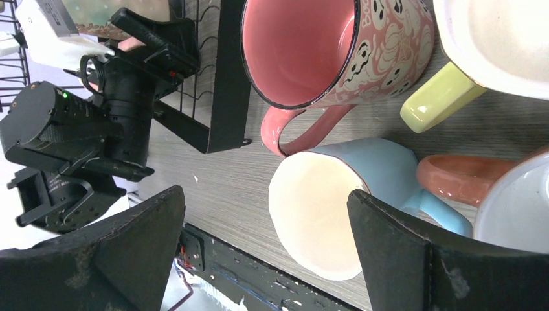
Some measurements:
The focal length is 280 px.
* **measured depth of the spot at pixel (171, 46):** 30.2 centimetres.
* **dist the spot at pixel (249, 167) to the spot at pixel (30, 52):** 26.0 centimetres.
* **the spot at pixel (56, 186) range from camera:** 27.3 centimetres.
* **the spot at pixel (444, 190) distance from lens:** 14.6 centimetres.
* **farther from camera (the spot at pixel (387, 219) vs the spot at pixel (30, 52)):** The spot at pixel (30, 52).
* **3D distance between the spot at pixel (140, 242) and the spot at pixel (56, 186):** 24.2 centimetres.
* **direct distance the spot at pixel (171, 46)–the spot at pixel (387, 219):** 29.0 centimetres.
